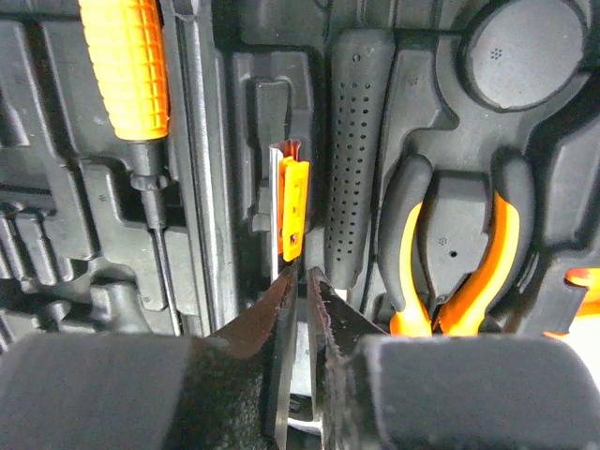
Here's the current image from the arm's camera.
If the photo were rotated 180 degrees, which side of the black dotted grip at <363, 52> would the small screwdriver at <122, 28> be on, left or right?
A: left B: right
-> B
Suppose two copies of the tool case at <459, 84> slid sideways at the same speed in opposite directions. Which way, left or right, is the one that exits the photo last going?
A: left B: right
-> A
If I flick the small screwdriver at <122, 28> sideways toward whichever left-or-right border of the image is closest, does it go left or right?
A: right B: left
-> B
